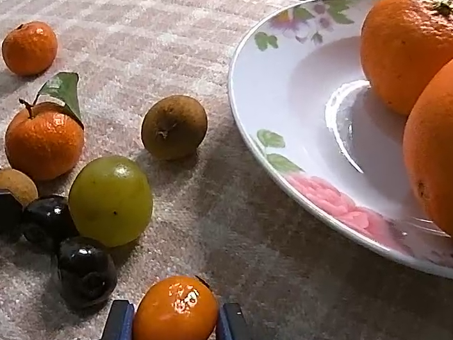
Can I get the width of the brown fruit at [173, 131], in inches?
1.1 in
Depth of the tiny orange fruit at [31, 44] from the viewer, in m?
0.232 m
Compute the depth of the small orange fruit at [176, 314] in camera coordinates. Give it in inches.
4.4 in
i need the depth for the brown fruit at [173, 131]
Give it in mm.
164 mm
